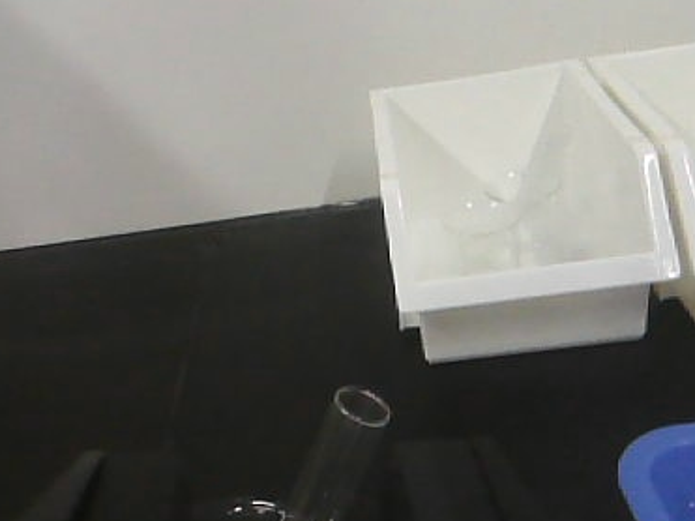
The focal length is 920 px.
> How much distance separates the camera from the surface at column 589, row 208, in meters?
Maybe 0.586m.
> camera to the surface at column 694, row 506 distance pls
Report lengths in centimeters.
It's 42.8cm away.
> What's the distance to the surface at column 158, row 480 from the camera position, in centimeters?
About 10.2cm.
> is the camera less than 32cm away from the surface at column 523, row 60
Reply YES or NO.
NO.
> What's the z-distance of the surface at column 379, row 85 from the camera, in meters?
Depth: 0.758m.
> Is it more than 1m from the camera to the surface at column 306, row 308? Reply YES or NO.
NO.
